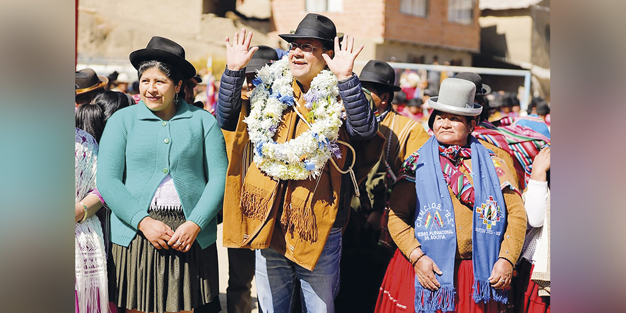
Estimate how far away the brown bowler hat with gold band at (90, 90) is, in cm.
489.8
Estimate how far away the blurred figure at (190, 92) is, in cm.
465.2
